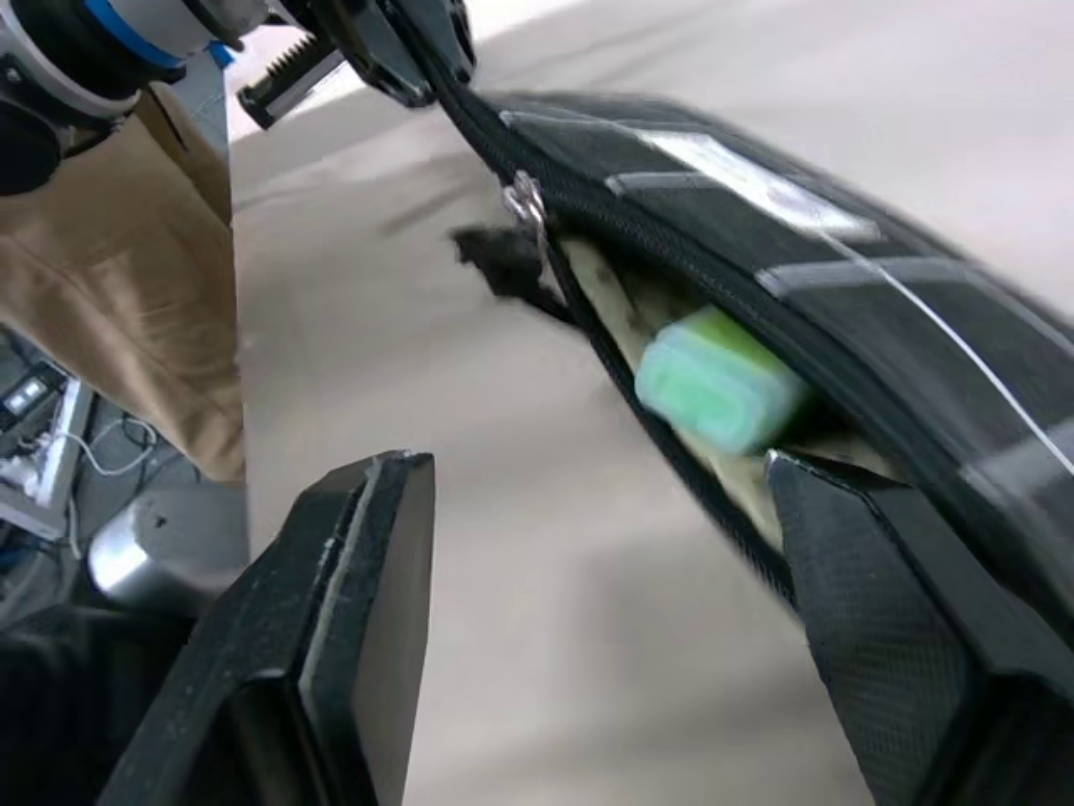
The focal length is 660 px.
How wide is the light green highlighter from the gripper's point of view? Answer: 1.0 inches
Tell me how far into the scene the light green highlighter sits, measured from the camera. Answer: 4.2 inches
